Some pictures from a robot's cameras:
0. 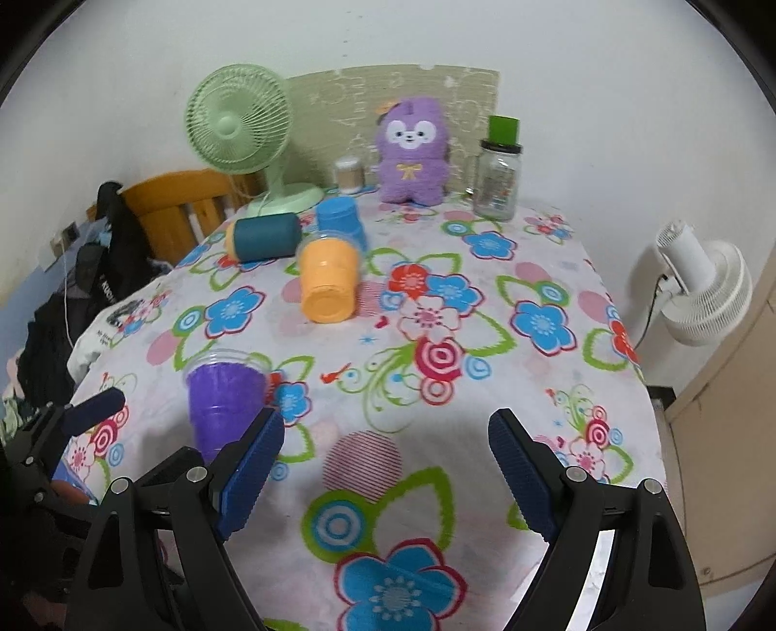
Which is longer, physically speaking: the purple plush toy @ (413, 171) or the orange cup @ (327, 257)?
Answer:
The purple plush toy
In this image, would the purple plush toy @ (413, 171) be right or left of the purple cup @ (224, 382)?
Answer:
Right
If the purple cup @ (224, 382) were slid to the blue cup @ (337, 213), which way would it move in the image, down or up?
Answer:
Up
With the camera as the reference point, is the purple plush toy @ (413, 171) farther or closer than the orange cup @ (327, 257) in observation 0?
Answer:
Farther
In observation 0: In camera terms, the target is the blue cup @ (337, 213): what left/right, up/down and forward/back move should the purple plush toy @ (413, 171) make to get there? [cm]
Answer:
Left 10.6 cm, down 14.5 cm and back 14.5 cm
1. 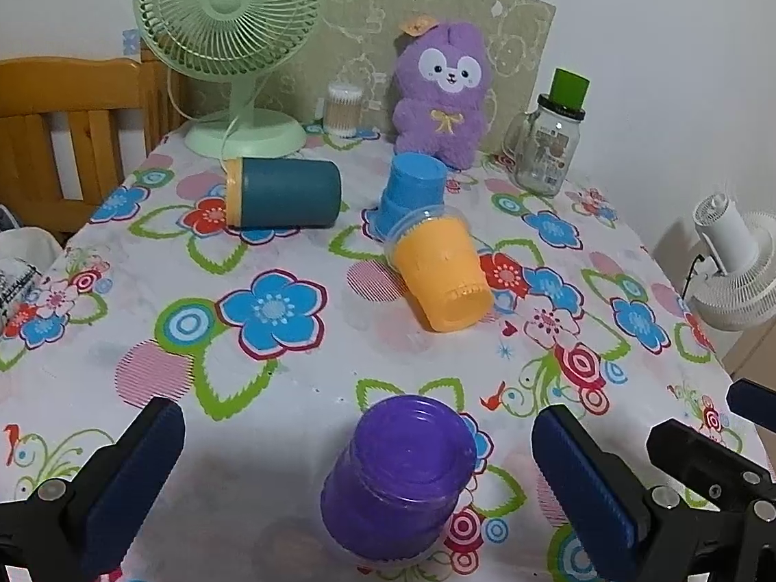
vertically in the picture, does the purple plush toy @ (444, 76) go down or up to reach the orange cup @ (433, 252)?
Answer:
Down
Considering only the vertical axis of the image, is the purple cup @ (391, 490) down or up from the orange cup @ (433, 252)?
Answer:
Down
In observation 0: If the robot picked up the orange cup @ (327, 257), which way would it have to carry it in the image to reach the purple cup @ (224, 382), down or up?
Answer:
Down
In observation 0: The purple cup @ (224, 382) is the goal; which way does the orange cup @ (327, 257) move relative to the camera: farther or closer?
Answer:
Closer
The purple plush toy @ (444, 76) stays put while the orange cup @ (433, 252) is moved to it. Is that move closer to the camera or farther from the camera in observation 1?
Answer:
Farther
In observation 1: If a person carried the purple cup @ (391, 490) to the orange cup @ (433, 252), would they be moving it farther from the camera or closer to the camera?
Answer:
Farther
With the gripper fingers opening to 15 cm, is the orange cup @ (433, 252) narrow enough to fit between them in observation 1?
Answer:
Yes
